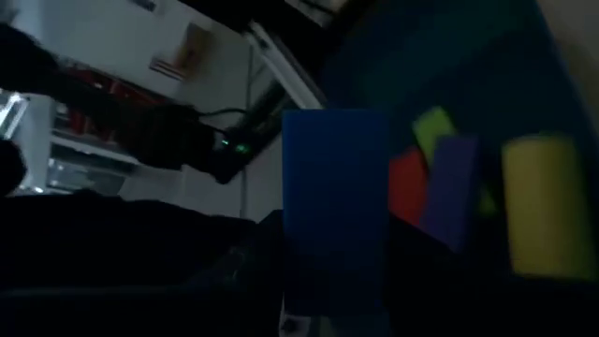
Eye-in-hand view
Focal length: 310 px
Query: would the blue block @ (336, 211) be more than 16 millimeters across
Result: yes
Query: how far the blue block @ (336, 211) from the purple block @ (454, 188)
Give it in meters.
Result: 0.101 meters
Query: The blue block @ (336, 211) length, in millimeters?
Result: 59 millimeters
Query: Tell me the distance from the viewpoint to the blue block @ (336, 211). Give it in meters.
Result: 0.086 meters
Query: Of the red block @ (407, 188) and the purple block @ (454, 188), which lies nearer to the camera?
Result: the purple block
